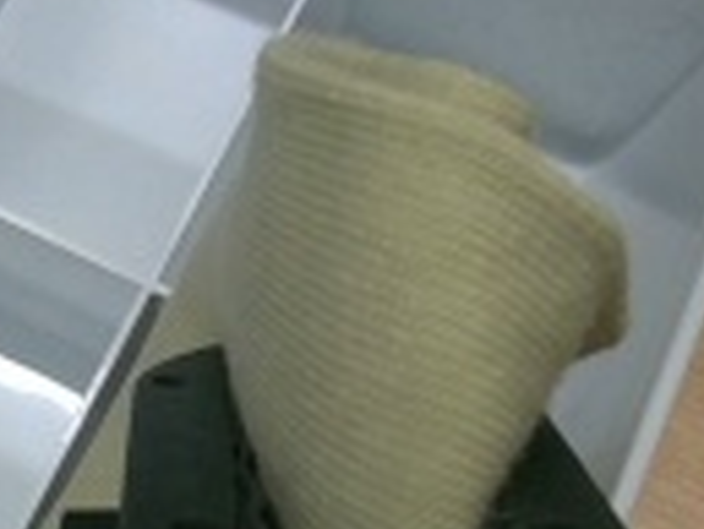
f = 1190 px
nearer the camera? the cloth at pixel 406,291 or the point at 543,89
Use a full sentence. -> The nearer to the camera, of the cloth at pixel 406,291 and the point at 543,89, is the cloth at pixel 406,291.
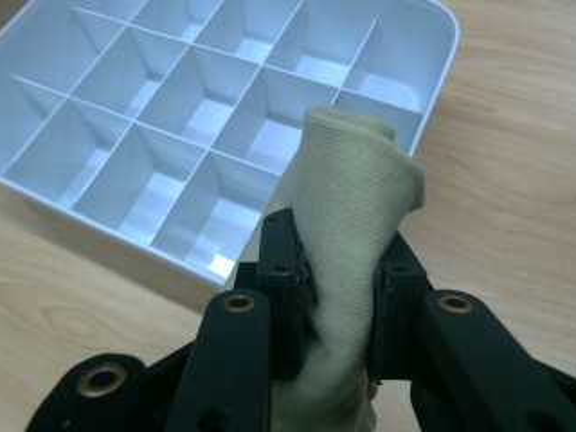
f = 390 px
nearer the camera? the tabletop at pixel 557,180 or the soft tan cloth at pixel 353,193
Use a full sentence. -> The nearer to the camera, of the tabletop at pixel 557,180 and the soft tan cloth at pixel 353,193, is the soft tan cloth.
